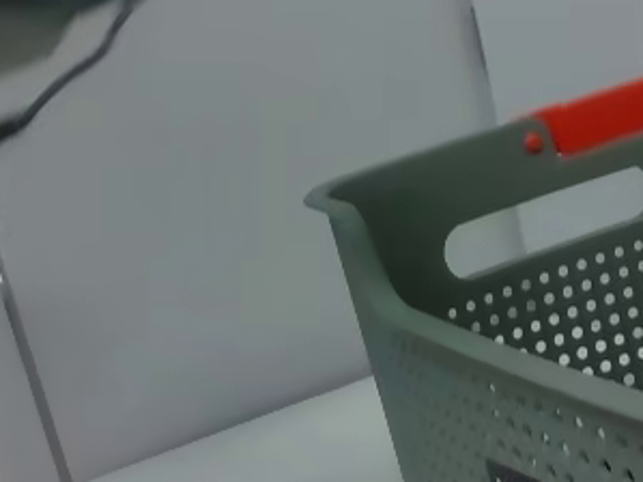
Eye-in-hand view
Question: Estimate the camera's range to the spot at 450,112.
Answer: Roughly 0.942 meters from the viewpoint.

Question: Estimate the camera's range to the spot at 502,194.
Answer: Roughly 0.614 meters from the viewpoint.

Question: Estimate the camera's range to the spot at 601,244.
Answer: Roughly 0.636 meters from the viewpoint.

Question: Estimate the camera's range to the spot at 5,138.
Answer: Roughly 0.838 meters from the viewpoint.

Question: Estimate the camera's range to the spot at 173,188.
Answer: Roughly 0.879 meters from the viewpoint.

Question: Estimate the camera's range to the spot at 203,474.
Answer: Roughly 0.839 meters from the viewpoint.

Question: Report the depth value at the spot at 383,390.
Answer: That's 0.549 meters.

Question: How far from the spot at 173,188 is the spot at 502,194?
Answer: Close to 0.325 meters.

